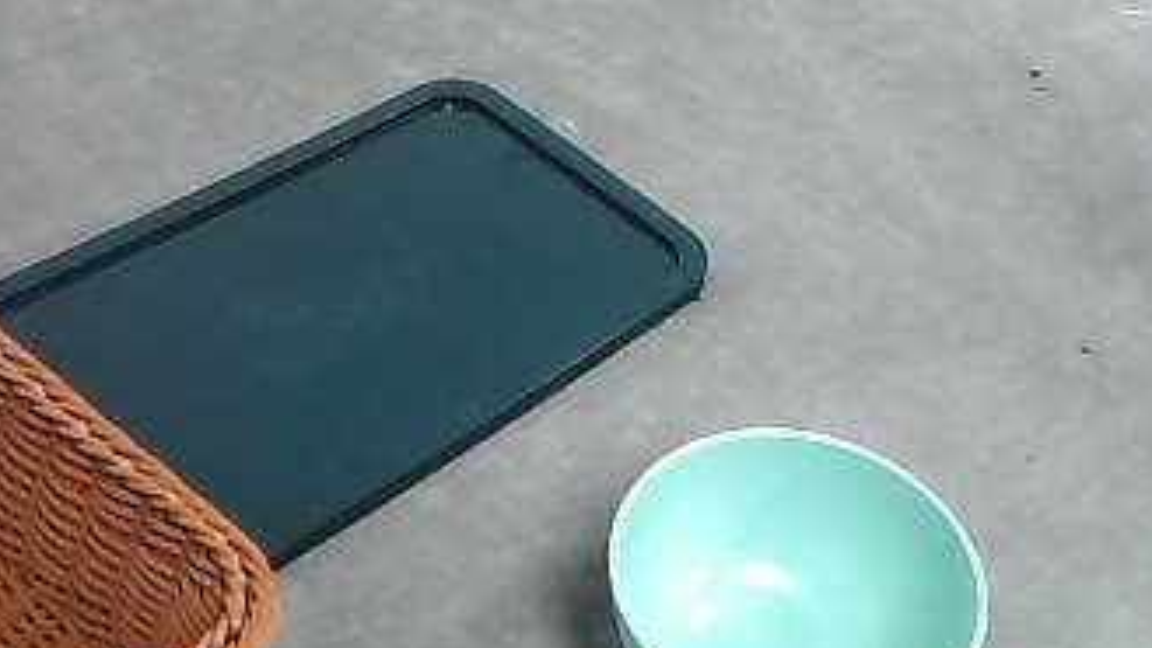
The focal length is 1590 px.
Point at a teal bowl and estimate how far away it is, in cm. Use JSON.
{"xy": [796, 583], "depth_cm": 54.4}
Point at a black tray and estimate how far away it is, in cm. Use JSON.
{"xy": [313, 327], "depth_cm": 59.5}
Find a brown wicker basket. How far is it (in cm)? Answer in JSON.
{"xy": [103, 600], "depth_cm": 48.0}
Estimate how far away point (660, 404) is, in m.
0.60
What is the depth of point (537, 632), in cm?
52.8
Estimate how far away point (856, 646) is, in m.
0.53
